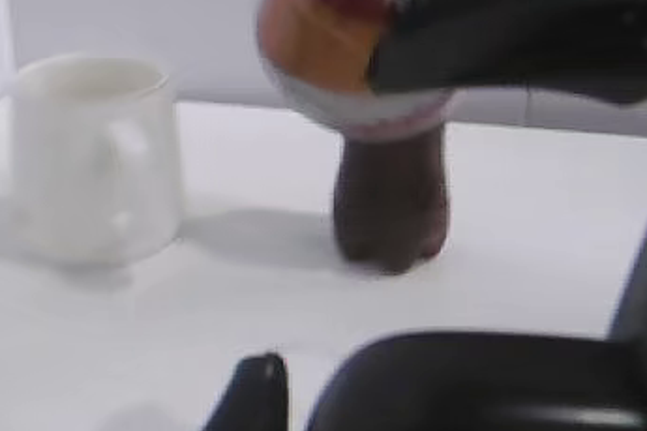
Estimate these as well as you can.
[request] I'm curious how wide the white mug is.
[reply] 3.2 inches
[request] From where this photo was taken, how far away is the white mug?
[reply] 17.5 inches
